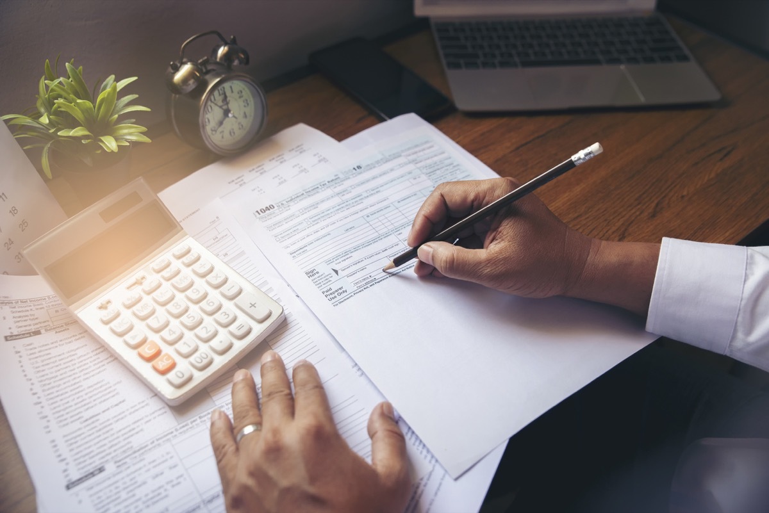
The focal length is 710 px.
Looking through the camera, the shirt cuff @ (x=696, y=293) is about 56.2 cm away.
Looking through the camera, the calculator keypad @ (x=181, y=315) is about 54.2 cm away.
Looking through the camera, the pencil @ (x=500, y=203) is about 56.0 cm away.
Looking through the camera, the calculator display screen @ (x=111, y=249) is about 55.9 cm away.
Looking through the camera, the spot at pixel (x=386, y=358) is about 53.5 cm away.
